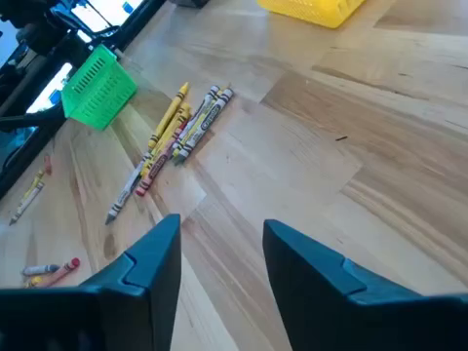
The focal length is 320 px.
[INFO] fingertip offset to the yellow crayon at (176, 101): Left 3.8 centimetres, up 0.7 centimetres, forward 27.9 centimetres.
